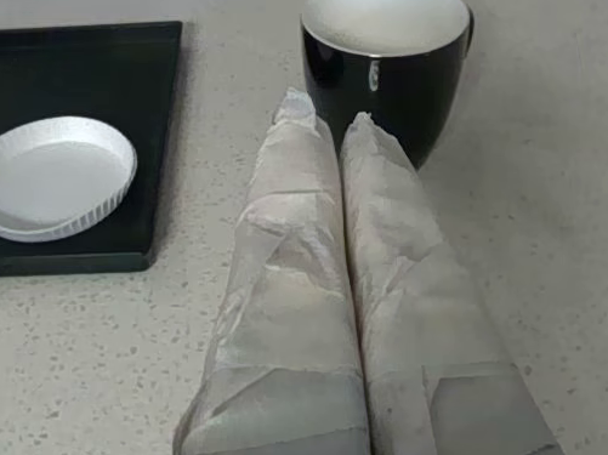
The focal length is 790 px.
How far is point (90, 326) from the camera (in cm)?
38.7
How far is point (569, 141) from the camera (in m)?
0.475
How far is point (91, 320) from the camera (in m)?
0.390
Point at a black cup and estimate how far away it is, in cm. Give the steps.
Pixel: (386, 60)
Endpoints: (301, 32), (457, 84)
Span in the image = √((457 - 301)² + (84 - 32)²) = 164 px
Physical span ≈ 8.4 cm
Depth = focal length × physical span / span in the image = 790 × 8.4 / 164 = 40.5 cm
